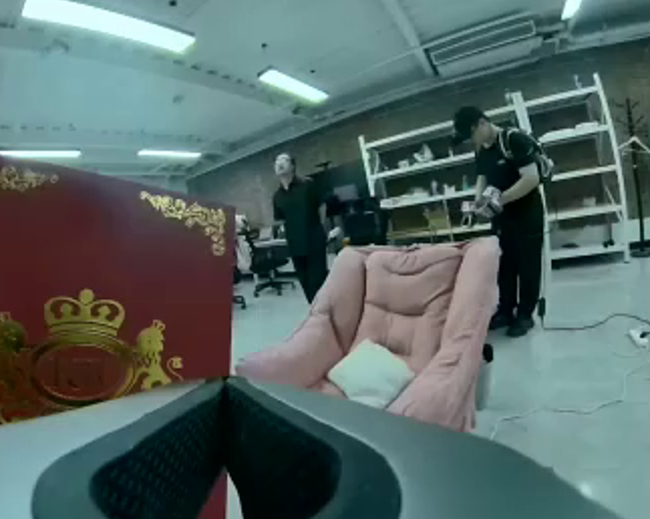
I'd like the distance from the camera to the spot at pixel x=190, y=109. Report lengths in cm. Just the number.
345
Point to any seat, then give the depth in cm.
x=399, y=310, 110 centimetres
Distance, the spot at pixel x=17, y=25 to the spot at pixel x=361, y=240 in cm? Just the number.
365
